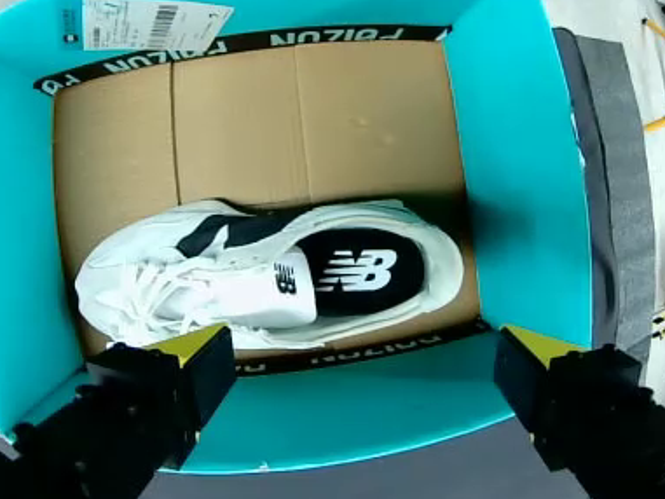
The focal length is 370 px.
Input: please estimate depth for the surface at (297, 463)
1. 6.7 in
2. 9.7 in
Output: 1.
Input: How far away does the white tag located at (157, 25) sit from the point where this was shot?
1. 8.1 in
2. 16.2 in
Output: 1.
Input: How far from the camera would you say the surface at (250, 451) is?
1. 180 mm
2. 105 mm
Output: 1.
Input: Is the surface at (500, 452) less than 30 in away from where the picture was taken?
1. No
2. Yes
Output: 2.
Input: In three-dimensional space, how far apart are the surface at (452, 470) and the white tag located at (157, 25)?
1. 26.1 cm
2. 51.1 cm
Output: 2.
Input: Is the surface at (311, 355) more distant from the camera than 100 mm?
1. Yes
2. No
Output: 1.
